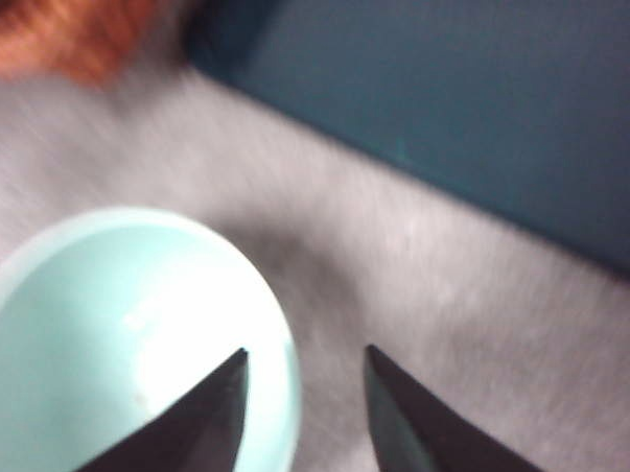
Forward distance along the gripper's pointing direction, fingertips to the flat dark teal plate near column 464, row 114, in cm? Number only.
10.6
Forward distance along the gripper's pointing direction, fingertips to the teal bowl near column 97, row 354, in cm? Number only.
6.6
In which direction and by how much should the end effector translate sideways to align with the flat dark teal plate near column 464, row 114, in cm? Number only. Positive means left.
-6.8
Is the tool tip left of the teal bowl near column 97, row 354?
no
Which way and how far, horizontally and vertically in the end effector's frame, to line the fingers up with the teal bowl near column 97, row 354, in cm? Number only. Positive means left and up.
(8.8, -4.2)
